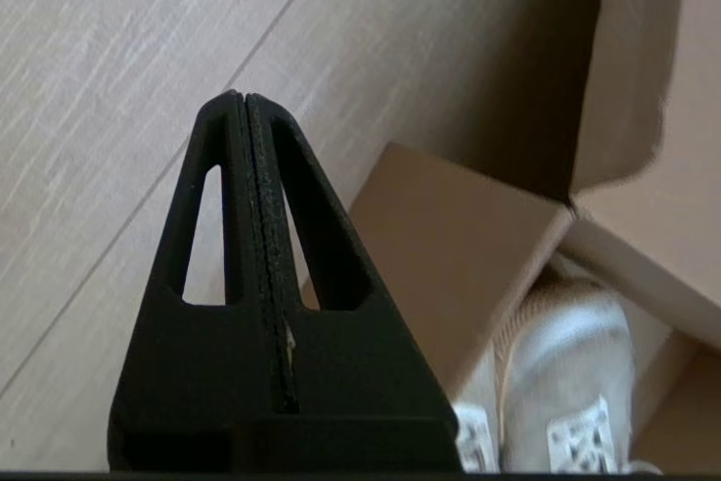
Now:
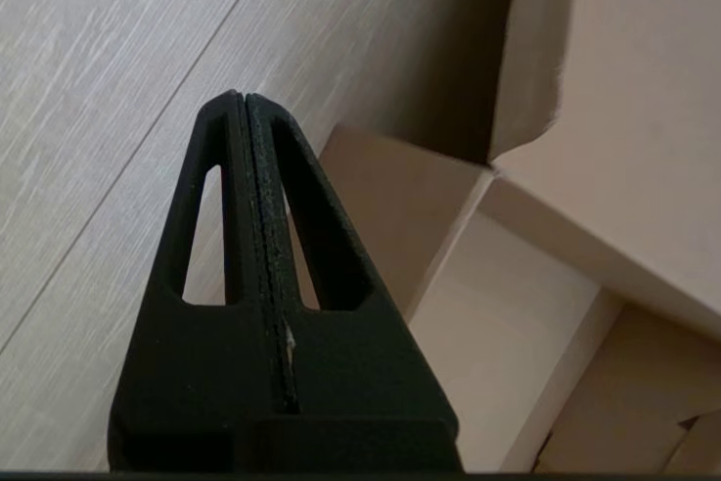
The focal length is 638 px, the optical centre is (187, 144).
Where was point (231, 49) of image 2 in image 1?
[278, 57]
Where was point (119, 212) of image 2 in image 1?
[150, 227]
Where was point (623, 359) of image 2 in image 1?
[695, 411]
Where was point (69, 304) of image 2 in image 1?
[93, 323]
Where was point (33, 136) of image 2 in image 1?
[62, 144]
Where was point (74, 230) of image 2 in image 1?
[101, 245]
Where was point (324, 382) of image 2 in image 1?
on the gripper
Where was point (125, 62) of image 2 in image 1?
[163, 67]
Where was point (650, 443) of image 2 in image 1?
out of view
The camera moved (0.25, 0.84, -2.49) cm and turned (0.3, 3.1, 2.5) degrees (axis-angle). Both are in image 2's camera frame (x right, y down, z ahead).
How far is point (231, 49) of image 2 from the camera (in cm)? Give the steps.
Match in image 1: (278, 57)
Lens distortion: small
With the camera's turn undone = (278, 57) rotated by (-0.3, -3.1, -2.5) degrees = (239, 58)
Parallax in y = 58 - 49 = 9 px, too small to triangulate
Depth by eye ≈ 34.5 cm
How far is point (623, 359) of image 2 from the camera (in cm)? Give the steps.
Match in image 1: (695, 411)
Lens distortion: small
With the camera's turn undone = (695, 411) rotated by (-0.3, -3.1, -2.5) degrees = (652, 383)
Parallax in x = 652 - 623 = 29 px
Pixels from centre = 652 - 187 = 465 px
Depth = (focal length × move right - pixels from centre × move ahead) / parallax = (638 × 0.25 - 465 × (-2.49)) / 29 = (159.5 - (-1157.85)) / 29 = 1317.35 / 29 = 45.4 cm
